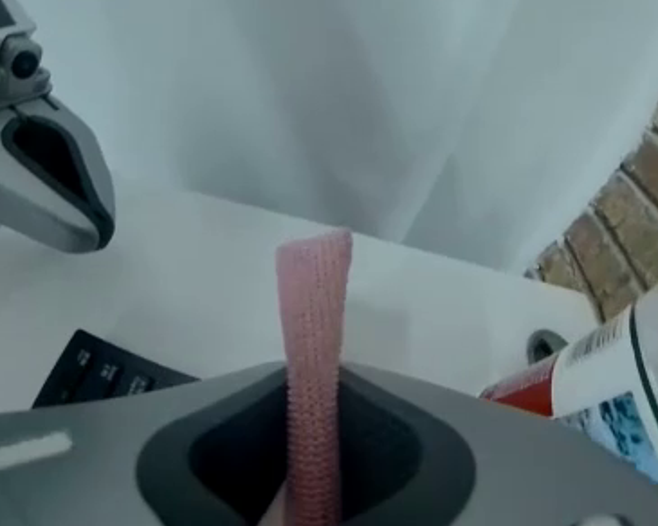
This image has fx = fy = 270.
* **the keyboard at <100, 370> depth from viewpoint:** 0.116m.
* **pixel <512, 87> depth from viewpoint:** 0.215m.
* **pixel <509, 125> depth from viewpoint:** 0.244m.
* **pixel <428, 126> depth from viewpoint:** 0.275m.
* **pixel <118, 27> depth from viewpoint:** 0.223m.
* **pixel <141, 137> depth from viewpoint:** 0.335m.
